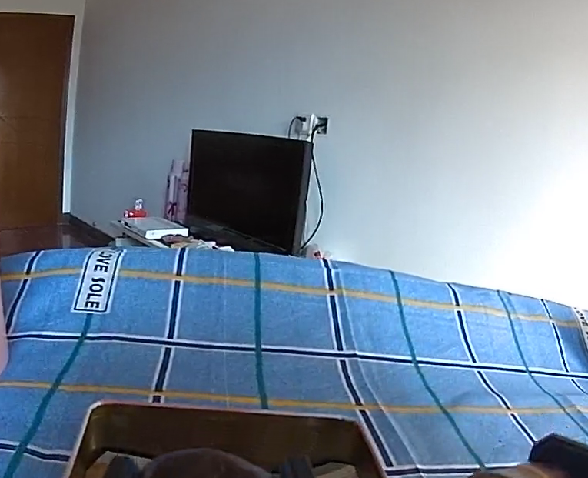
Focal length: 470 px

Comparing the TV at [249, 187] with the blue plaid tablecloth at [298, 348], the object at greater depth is the TV.
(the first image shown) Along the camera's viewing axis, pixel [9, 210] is 3736mm out.
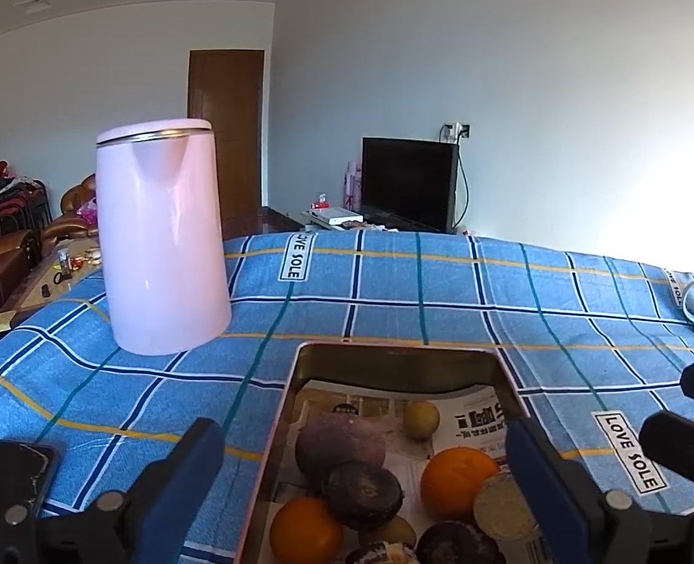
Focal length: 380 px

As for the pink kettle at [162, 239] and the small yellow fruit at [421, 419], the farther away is the pink kettle.
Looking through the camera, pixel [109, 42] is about 2780mm away.
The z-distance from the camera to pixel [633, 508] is 53mm.
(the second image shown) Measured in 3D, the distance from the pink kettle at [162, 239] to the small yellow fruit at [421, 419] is 260mm.
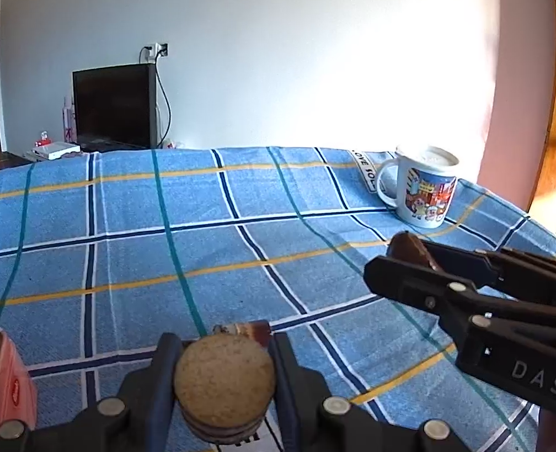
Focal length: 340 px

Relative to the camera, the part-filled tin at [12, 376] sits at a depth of 113mm.
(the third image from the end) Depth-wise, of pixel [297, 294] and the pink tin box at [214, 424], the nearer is the pink tin box at [214, 424].
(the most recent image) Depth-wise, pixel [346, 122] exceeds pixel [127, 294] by 965mm.
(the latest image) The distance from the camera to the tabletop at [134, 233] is 315mm.
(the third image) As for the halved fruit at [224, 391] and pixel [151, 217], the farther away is pixel [151, 217].
